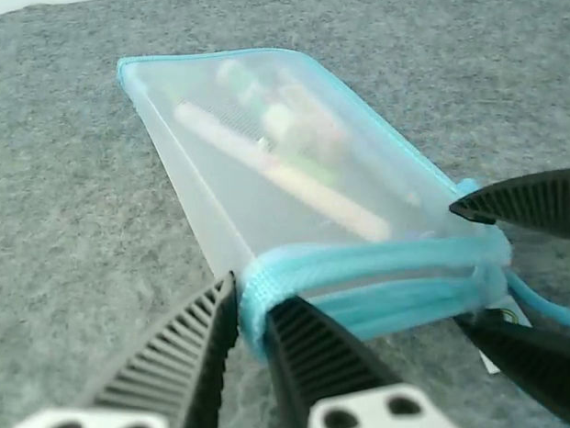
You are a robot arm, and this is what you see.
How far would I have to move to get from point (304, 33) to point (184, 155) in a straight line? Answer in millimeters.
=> 175
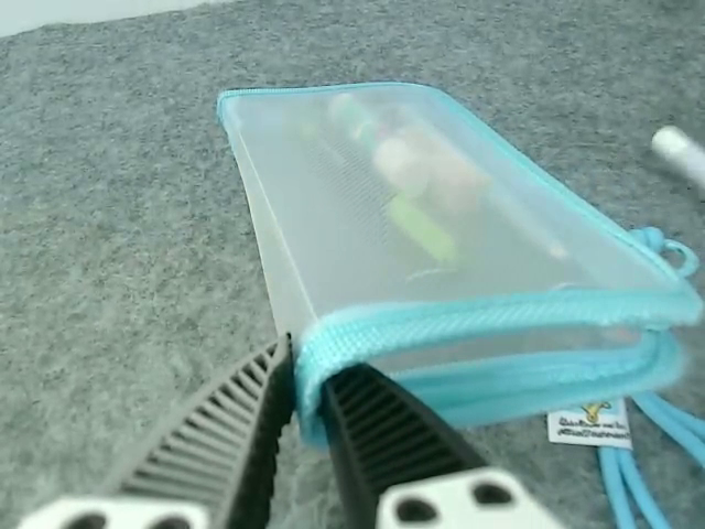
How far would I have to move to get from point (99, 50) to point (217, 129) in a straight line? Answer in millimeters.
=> 131
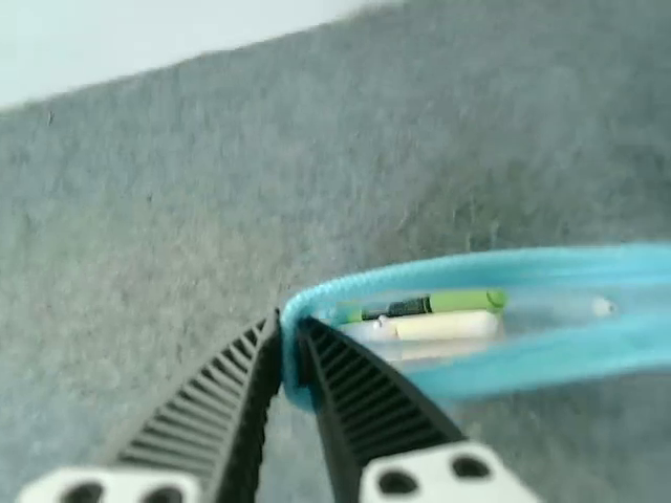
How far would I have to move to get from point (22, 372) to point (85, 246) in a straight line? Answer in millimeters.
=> 102
